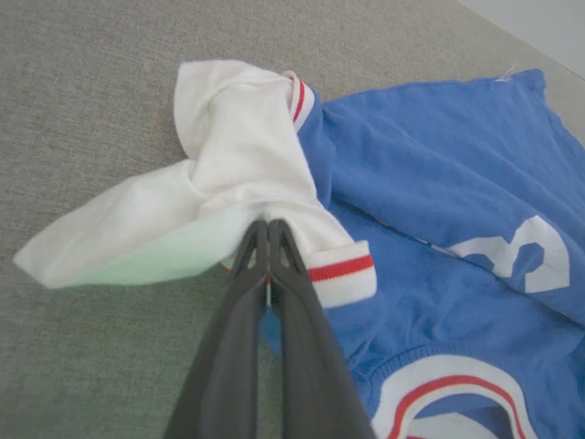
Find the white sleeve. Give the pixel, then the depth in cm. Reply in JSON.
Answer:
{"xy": [234, 158], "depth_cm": 11.7}

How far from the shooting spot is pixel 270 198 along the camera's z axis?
0.347 feet

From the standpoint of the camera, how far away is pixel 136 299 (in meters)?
0.120

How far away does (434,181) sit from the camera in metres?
0.190

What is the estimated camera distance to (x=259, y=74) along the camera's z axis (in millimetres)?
140

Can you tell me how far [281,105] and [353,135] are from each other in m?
0.057

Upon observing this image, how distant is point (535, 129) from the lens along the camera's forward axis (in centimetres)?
28.5

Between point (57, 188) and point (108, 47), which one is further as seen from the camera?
point (108, 47)

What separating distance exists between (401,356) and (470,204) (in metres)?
0.097

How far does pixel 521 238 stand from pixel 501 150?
0.290 ft

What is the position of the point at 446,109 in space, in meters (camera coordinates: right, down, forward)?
(0.112, -0.081, 0.227)

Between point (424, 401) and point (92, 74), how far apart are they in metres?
0.226

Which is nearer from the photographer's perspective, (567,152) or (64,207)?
(64,207)

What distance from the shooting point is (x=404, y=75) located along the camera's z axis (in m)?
0.226

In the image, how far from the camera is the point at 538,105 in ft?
0.997

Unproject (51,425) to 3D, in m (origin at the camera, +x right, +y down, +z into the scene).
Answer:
(-0.090, 0.078, 0.100)

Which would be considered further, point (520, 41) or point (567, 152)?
point (520, 41)

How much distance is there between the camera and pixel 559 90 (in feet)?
1.173
